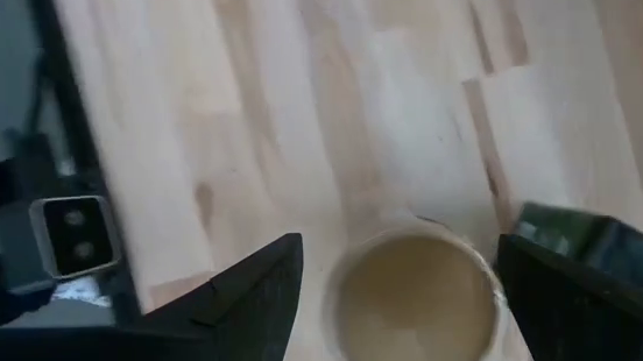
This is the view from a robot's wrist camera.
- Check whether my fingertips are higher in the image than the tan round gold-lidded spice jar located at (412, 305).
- Yes.
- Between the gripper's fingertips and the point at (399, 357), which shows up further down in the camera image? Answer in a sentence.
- In the camera image, the point at (399, 357) appears further down.
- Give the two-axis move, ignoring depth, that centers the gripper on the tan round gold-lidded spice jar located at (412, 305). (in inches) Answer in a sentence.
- To point right at the tan round gold-lidded spice jar located at (412, 305), I need to shift 0.2 inches to the right and 1.0 inches down.
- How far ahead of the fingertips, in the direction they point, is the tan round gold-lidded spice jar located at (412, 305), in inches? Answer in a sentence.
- The forward offset of the tan round gold-lidded spice jar located at (412, 305) from the gripper's fingertips along the gripper's axis is 0.2 inches.
